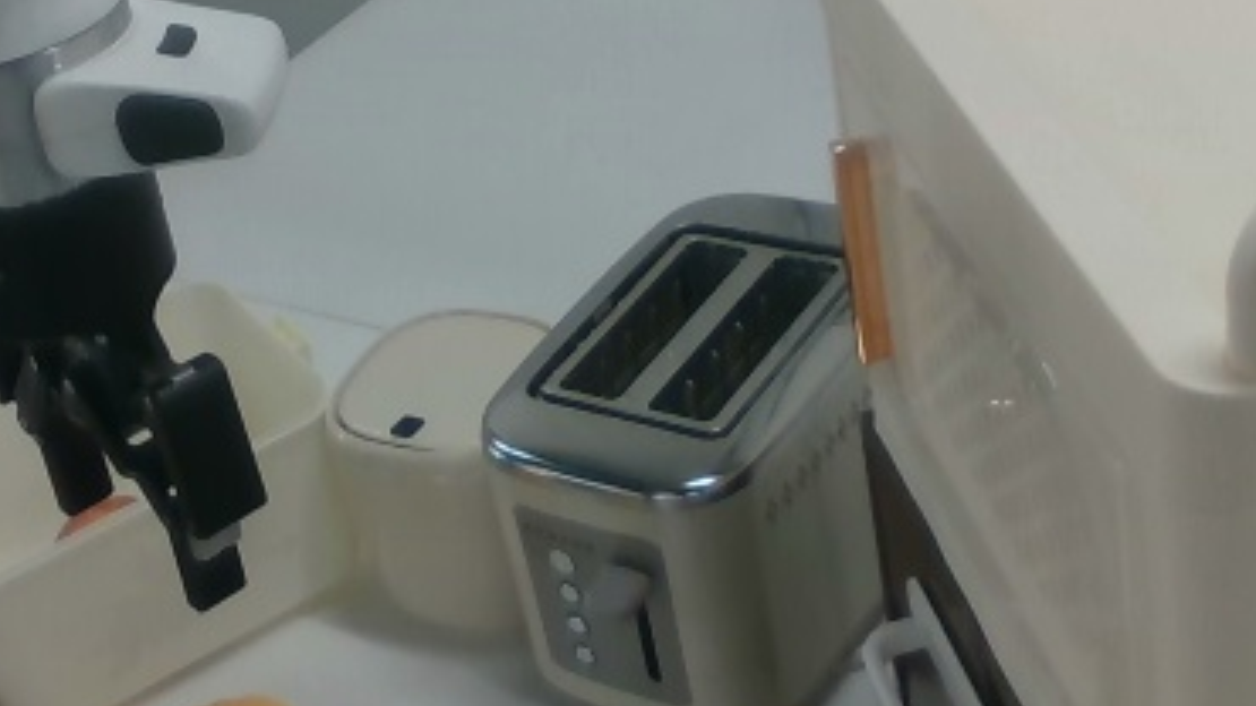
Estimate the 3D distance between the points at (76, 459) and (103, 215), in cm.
15.5
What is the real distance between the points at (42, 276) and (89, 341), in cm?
3.4
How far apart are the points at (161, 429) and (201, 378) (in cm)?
2.1
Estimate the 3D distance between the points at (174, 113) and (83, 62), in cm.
3.2
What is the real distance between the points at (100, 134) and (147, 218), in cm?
5.1
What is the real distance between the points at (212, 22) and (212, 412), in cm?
12.7
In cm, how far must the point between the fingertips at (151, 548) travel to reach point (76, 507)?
4.4
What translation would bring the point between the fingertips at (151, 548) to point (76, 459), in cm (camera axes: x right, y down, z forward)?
-3.1, -3.1, 2.0
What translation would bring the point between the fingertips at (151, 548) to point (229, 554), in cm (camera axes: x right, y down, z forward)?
3.3, -0.3, -5.1
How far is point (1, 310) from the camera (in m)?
0.674
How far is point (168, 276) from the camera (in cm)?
69.5
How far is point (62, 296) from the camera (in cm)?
66.7
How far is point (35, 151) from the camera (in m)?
0.635
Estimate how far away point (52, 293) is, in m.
0.666
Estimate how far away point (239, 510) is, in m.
0.689
